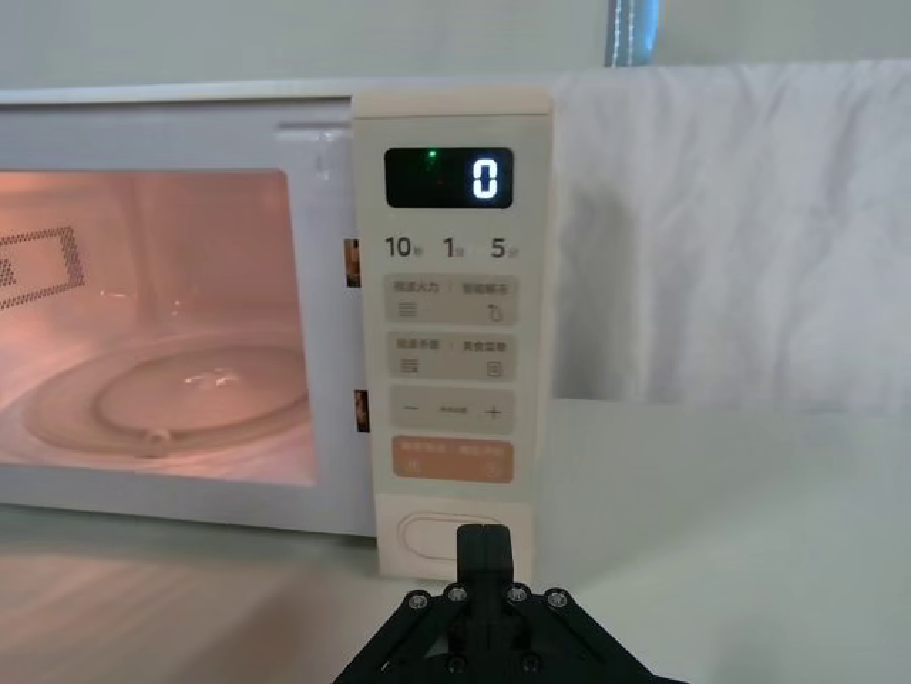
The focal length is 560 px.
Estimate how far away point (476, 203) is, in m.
0.232
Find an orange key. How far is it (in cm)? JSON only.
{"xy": [456, 459], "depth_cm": 27.4}
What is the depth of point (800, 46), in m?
0.613
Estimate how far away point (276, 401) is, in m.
0.424
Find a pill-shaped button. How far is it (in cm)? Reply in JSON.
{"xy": [444, 536], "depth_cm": 29.1}
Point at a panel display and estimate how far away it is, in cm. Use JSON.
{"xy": [484, 177], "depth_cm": 22.8}
